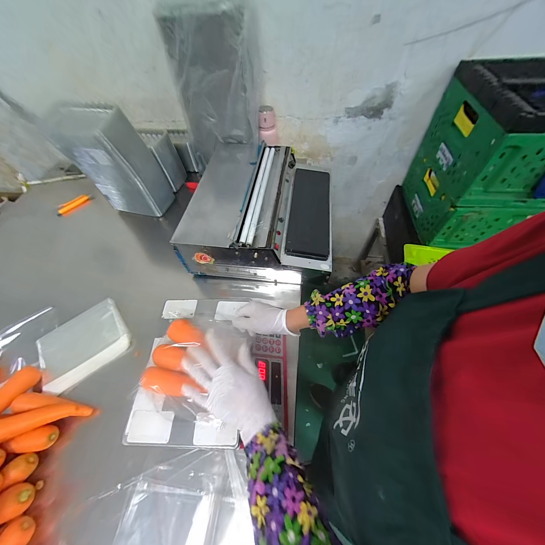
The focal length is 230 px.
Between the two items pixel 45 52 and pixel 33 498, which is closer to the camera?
pixel 33 498

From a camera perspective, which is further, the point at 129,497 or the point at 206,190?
the point at 206,190

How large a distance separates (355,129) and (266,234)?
23.37 inches

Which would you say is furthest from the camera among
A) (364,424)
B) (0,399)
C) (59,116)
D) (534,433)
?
(59,116)

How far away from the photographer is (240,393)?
361 millimetres

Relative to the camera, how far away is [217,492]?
45.0cm

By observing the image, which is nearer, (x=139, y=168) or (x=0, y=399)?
(x=0, y=399)

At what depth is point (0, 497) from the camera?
1.449 ft

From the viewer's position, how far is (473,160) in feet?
2.04

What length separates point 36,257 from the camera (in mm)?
1185

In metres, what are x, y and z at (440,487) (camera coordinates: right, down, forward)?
(0.121, 0.155, 0.165)

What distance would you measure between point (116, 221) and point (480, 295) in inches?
62.82

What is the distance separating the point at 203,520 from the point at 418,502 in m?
0.46

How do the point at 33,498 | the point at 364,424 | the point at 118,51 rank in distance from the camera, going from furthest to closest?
1. the point at 118,51
2. the point at 33,498
3. the point at 364,424

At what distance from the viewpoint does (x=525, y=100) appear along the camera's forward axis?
0.53m

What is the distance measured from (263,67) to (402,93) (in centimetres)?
45.7

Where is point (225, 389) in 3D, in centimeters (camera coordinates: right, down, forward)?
(-7.5, 18.5, 36.3)

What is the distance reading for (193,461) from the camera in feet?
1.59

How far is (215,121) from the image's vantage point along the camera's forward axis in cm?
79.3

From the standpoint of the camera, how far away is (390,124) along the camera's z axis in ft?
2.77

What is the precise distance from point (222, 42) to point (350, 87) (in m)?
0.40

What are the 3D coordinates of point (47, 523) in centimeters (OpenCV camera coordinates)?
(-46.0, 51.2, 46.9)

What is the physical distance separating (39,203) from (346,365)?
1811mm
